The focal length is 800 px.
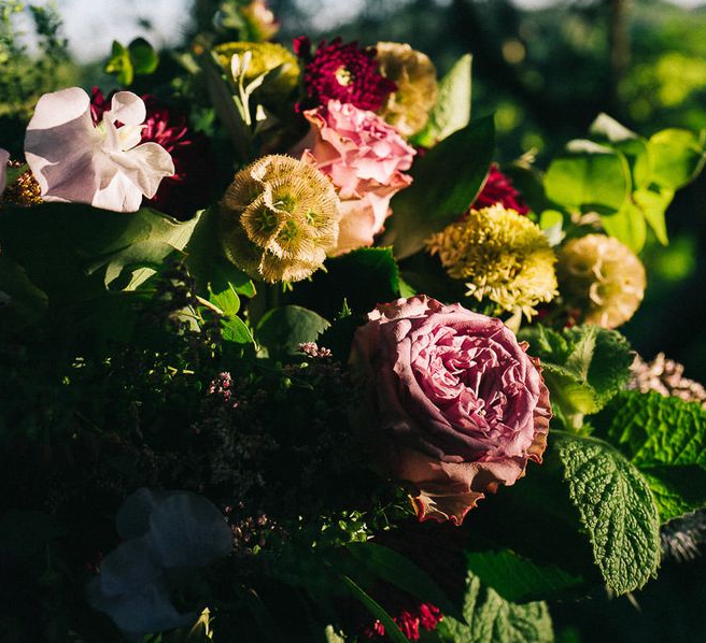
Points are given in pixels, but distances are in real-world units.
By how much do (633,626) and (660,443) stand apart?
135cm

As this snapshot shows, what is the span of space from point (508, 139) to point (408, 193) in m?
3.10

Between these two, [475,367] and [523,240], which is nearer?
[475,367]

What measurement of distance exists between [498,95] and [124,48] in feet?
9.64

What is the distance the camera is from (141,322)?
1.43 ft

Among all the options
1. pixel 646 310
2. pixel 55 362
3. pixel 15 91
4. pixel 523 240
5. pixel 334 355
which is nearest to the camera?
pixel 55 362

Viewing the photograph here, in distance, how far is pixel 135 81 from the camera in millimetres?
732

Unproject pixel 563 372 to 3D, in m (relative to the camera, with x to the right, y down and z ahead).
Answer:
(0.14, 0.03, 0.52)

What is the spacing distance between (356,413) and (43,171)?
22cm

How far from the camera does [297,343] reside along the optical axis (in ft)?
1.68

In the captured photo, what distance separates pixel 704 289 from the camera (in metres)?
2.34

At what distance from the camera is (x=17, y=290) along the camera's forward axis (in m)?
0.45

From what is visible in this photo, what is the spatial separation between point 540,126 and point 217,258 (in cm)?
270

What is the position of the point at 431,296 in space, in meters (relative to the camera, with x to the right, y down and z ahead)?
(0.06, -0.02, 0.62)

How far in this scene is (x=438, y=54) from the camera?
10.2 feet

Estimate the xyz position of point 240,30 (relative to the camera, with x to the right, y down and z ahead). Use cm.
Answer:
(-10, -27, 74)

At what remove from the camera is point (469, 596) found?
601 mm

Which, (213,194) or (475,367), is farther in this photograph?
(213,194)

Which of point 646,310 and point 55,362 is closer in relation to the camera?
point 55,362

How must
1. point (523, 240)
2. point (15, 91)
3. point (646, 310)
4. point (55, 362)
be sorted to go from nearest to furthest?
point (55, 362), point (523, 240), point (15, 91), point (646, 310)

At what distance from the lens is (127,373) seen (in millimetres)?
458

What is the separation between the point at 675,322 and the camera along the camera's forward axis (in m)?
2.40

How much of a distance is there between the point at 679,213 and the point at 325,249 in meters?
3.37
